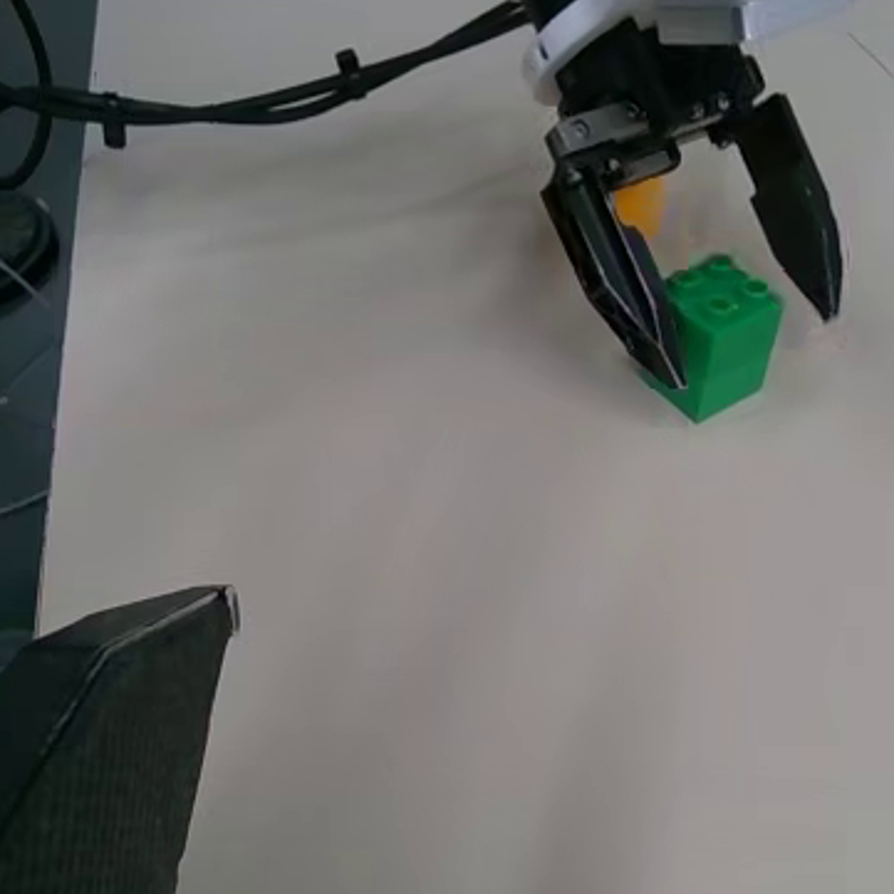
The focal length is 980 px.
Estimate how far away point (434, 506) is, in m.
0.296
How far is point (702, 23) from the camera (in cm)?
26.0
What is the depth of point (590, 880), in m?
0.220
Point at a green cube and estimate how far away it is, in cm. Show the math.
Location: (724, 310)
Endpoints: (698, 418), (732, 261)
Size in the image = sqrt((732 - 698)^2 + (418 - 261)^2) = 161 px
True size: about 5.3 cm
Depth = focal length * true size / size in the image = 980 * 5.3 / 161 = 32.3 cm
